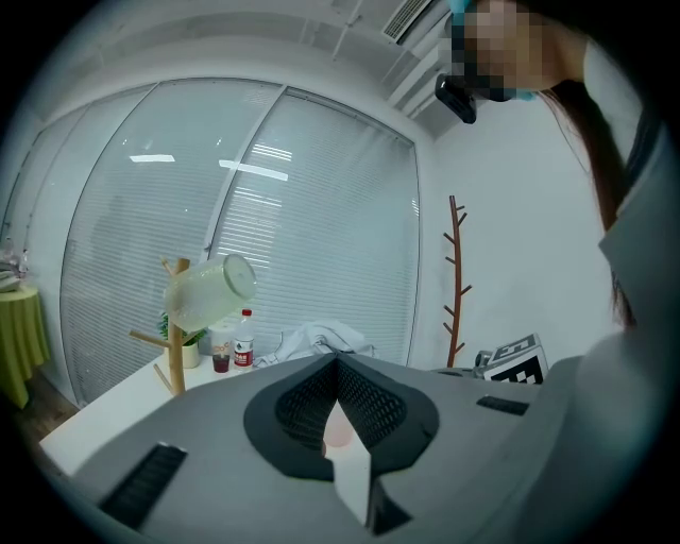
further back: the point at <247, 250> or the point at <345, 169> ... The point at <345, 169>
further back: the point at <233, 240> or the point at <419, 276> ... The point at <419, 276>
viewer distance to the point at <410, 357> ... 84.5 cm
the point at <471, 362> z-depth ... 68.1 cm
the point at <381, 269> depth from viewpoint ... 81.6 cm
